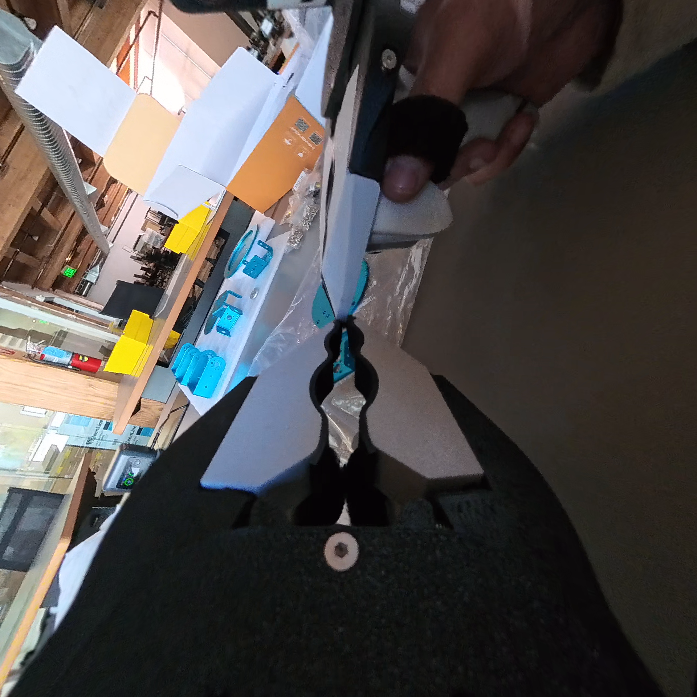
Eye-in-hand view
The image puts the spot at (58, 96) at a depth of 902 millimetres.
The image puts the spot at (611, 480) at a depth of 106 millimetres.
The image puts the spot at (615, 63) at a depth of 136 millimetres.
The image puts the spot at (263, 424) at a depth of 78 millimetres.
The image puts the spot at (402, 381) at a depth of 93 millimetres.
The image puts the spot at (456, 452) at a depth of 71 millimetres.
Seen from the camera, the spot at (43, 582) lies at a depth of 1063 millimetres.
